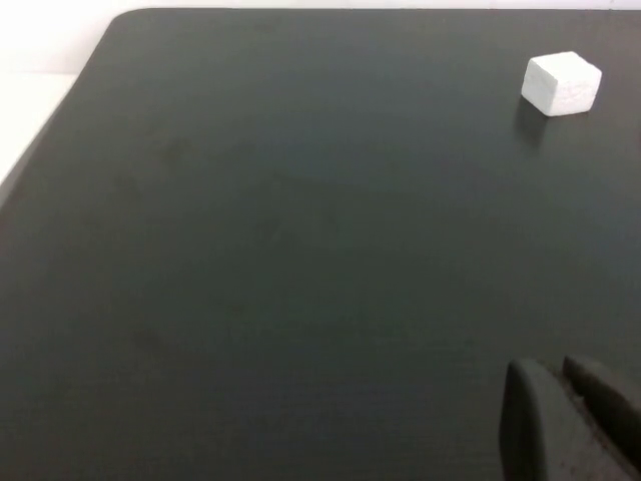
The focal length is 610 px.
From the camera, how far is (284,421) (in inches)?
8.66

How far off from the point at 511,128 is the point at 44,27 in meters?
0.424

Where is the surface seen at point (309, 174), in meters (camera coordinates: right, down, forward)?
(-0.007, -0.041, 0.348)

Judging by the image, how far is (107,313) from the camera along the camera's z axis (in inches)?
10.24

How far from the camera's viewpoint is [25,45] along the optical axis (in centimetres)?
56.1

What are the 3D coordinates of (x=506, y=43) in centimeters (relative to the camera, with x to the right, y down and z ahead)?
(15.2, -16.8, 50.8)

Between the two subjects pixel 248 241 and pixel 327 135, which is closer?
pixel 248 241

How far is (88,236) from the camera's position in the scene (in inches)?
11.80

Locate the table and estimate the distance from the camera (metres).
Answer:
(249,251), 0.294 metres

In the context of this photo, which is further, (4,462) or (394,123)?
(394,123)

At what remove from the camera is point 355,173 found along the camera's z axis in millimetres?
350

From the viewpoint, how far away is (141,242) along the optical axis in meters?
0.298

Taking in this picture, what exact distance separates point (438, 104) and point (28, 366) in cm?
30.2

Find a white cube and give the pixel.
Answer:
[563,82]

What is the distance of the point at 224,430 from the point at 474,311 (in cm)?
11.8

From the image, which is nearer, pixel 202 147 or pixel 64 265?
pixel 64 265

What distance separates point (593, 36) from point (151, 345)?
0.464 meters

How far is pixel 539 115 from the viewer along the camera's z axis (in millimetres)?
410

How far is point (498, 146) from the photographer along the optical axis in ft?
1.237
